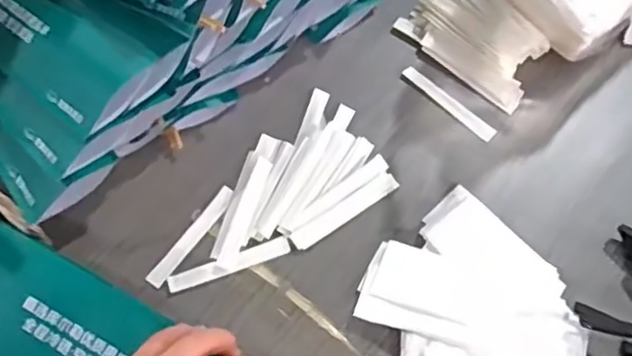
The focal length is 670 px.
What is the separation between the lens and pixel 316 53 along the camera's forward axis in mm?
571

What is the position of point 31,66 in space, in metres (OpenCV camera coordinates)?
(-0.212, -0.083, 0.500)

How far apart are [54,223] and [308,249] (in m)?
0.19

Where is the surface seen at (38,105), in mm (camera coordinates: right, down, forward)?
(-201, -53, 486)

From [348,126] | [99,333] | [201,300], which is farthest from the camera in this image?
[348,126]

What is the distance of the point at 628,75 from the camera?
57.4cm

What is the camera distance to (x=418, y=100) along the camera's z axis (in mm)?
559

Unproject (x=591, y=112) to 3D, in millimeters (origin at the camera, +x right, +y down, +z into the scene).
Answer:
(229, -55, 560)

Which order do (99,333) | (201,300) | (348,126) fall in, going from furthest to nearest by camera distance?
(348,126) → (201,300) → (99,333)

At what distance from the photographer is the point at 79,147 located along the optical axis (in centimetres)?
45.9

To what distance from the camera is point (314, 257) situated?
0.50 metres

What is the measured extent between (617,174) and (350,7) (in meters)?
0.26

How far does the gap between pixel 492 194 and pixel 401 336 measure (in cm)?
13.7

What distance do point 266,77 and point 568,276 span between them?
0.929ft

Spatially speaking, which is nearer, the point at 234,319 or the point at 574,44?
the point at 234,319

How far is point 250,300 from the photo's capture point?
19.14 inches

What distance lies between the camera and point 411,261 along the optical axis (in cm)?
48.7

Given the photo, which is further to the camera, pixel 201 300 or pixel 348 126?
pixel 348 126

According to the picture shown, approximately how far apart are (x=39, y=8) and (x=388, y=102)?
11.19 inches

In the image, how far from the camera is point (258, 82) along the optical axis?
0.56m

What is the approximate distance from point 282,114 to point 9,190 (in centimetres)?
21.2

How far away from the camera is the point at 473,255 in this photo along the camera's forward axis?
489 millimetres
